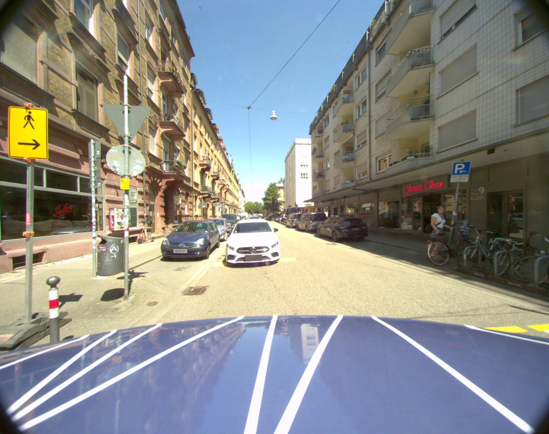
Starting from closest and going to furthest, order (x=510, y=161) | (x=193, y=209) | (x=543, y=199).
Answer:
(x=543, y=199), (x=510, y=161), (x=193, y=209)

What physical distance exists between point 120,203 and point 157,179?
4101 mm

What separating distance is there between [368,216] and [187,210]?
1720cm

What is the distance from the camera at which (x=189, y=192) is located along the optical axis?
18.8m

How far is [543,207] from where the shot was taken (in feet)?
21.8

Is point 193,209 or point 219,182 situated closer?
point 193,209

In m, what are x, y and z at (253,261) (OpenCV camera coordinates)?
(-0.66, 1.25, 5.66)

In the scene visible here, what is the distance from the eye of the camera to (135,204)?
1053 cm

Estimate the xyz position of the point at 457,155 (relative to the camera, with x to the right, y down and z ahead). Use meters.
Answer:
(8.48, -2.96, 8.97)

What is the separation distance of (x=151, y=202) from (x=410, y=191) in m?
17.1

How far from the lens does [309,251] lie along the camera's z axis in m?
8.78

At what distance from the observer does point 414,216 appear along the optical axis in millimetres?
12443

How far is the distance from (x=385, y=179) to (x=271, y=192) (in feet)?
182

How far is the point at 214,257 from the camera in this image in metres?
8.11

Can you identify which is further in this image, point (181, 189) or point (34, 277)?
point (181, 189)

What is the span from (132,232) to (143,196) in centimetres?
239

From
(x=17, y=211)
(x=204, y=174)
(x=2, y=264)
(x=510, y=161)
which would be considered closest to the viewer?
(x=2, y=264)

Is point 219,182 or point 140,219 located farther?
point 219,182

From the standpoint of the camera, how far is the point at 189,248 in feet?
21.2

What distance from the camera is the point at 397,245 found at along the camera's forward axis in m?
9.68

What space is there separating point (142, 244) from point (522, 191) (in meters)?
16.6

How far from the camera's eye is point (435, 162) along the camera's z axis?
9.78 meters

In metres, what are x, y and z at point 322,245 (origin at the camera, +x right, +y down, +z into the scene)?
(2.60, 1.47, 10.65)
